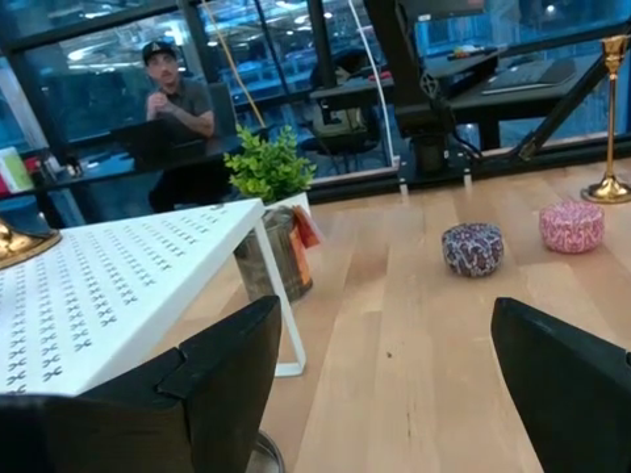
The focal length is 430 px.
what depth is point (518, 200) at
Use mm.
599
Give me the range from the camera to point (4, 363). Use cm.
17.9
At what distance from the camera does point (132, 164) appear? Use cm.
247.2
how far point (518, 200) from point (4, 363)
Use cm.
60.3
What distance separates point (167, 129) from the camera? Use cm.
233.8
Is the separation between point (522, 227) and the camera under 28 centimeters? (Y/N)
N
